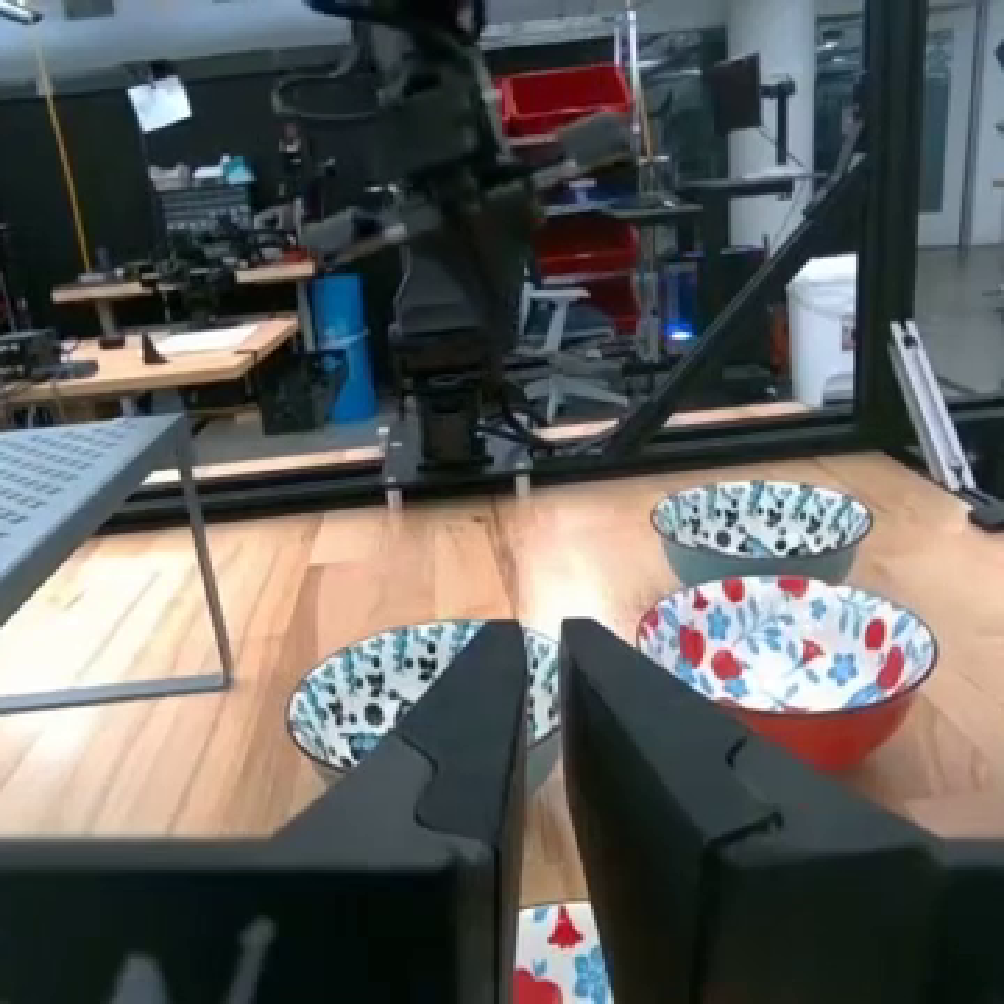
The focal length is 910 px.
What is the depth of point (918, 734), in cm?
40.0
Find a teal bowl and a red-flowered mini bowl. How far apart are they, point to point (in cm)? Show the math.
Teal bowl: at (740, 528), depth ≈ 53.9 cm
Red-flowered mini bowl: at (801, 651), depth ≈ 42.5 cm
Offset in the image plane ≈ 5.6 cm
Depth offset = 53.9 − 42.5 = 11.4 cm
Total distance = √(offset in the image plane² + depth offset²) = √(5.6² + 11.4²) = 12.7 cm
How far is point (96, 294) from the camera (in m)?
4.420
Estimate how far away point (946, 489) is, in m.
0.660
